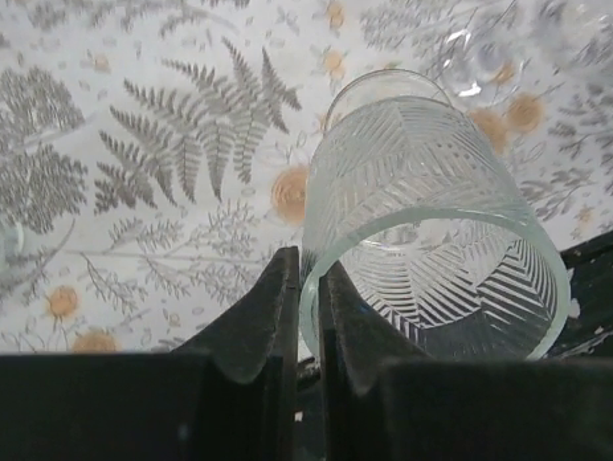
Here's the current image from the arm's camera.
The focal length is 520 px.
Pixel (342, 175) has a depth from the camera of 0.145 m.
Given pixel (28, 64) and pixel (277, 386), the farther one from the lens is pixel (28, 64).
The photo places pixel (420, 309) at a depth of 0.173 m.
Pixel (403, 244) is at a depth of 0.191 m.
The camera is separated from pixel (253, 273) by 0.371 m.
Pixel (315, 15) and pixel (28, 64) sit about 0.194 m from each other.
